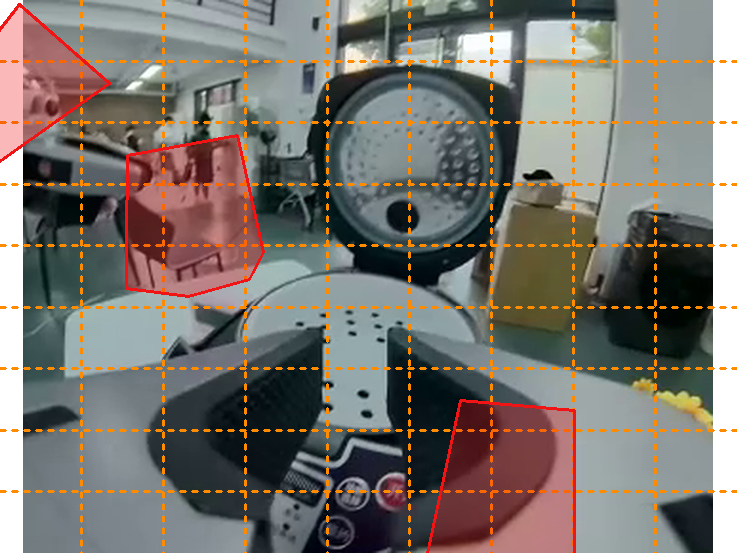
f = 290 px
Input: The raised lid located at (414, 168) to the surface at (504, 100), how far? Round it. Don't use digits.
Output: fourteen centimetres
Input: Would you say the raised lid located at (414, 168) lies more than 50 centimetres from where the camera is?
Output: no
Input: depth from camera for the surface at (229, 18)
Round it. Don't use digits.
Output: two hundred seventy-four centimetres
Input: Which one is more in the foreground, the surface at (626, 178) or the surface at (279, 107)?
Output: the surface at (626, 178)
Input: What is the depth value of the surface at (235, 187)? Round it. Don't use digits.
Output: four hundred sixty-seven centimetres
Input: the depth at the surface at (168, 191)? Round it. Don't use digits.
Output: four hundred twenty-four centimetres
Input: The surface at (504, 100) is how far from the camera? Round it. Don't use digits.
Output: twenty-seven centimetres
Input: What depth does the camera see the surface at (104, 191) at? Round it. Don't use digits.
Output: seventeen centimetres
